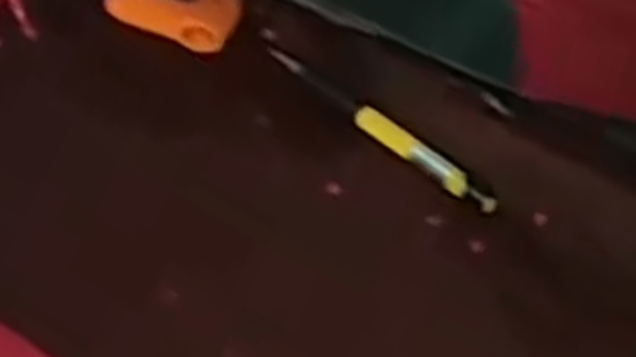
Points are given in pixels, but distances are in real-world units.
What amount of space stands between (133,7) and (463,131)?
0.553 feet

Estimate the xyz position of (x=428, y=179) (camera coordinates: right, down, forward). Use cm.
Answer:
(4.9, 0.0, 51.7)

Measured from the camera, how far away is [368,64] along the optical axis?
0.551 metres

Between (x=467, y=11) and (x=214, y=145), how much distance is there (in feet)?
0.470

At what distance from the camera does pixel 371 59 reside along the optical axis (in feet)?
1.816

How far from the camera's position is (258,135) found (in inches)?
20.90

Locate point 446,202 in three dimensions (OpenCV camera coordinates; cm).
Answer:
(5.6, 1.0, 51.1)

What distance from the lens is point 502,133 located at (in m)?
0.529

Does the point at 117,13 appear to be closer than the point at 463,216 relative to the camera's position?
No

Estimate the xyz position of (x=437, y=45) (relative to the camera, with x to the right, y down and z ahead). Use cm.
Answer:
(5.9, -6.6, 57.4)

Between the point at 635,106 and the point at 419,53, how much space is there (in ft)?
0.338

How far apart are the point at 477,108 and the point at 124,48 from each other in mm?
166

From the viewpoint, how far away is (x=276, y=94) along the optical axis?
0.542 metres

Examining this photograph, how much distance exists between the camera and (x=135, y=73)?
53.4 centimetres

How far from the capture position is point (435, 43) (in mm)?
572

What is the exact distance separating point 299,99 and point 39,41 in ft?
0.399

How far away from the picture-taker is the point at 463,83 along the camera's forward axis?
21.35 inches

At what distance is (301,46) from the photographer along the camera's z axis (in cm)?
56.0

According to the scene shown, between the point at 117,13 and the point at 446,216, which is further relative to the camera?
the point at 117,13
